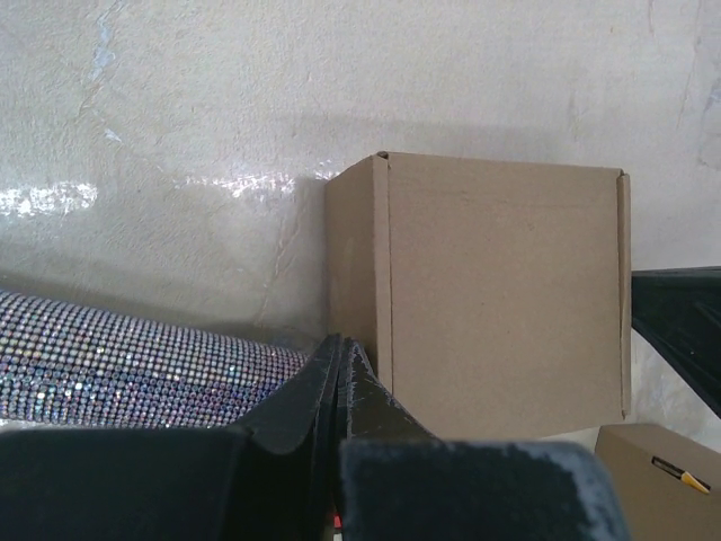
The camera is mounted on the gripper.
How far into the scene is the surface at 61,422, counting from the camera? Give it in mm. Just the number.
145
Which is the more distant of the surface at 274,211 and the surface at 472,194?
surface at 274,211
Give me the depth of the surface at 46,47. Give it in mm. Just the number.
151
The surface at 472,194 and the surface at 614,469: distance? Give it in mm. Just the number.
217
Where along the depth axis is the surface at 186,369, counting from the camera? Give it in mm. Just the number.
156
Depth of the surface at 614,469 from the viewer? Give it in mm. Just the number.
263
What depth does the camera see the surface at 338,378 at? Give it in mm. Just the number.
104
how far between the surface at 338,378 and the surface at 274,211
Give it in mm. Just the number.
103
